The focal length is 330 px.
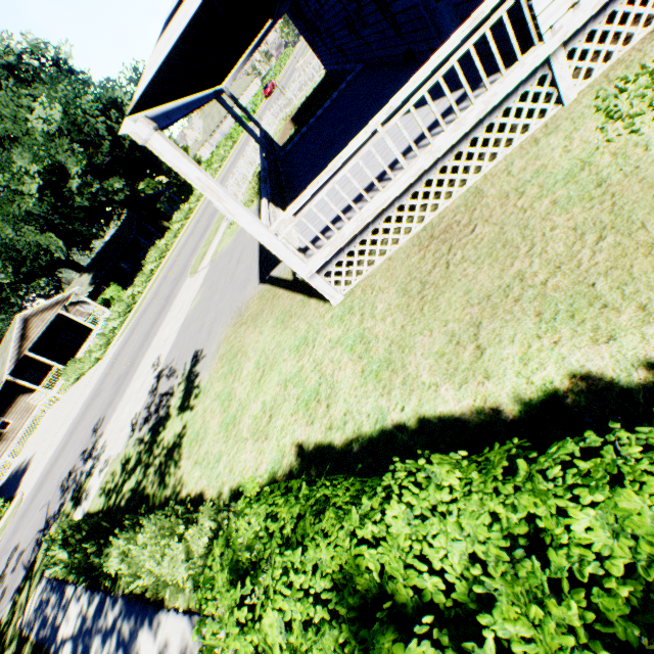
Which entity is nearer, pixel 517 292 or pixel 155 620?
pixel 517 292

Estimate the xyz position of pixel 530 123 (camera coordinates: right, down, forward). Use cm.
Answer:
(337, -337, 540)

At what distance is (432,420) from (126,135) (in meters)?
40.7

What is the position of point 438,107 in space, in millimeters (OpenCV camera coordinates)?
(2127, -4166, 6215)

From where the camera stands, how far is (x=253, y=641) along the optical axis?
200 centimetres

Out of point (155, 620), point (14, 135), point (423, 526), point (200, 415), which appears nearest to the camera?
point (423, 526)

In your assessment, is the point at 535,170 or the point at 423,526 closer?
the point at 423,526

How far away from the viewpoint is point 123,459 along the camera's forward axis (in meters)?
10.7

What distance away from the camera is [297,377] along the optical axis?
20.9 ft

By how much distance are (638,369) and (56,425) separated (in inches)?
1279

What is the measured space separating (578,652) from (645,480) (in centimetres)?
69

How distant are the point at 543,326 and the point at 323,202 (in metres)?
5.67

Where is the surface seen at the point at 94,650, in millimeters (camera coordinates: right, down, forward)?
(-4280, 5954, 6020)

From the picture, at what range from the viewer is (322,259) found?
6.04 metres

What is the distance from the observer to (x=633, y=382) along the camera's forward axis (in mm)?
2848

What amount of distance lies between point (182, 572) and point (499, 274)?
20.7 feet

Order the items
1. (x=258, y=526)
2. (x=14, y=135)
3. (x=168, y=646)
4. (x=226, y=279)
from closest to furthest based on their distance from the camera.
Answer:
(x=258, y=526) < (x=168, y=646) < (x=226, y=279) < (x=14, y=135)

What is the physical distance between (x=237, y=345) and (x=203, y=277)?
9.09 m

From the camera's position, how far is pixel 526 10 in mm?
4496

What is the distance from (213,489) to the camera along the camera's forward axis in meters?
6.31

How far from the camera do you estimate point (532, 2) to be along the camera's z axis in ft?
14.4

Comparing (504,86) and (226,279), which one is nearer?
(504,86)

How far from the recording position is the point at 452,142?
17.0 feet
